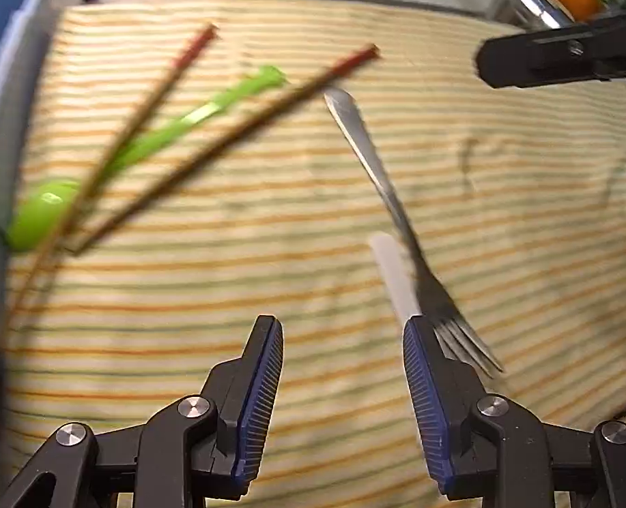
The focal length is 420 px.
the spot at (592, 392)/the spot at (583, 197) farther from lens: The spot at (583, 197).
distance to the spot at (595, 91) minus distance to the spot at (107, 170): 12.0 centimetres.
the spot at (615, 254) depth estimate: 22.6 centimetres.
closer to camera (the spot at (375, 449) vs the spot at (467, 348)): The spot at (375, 449).
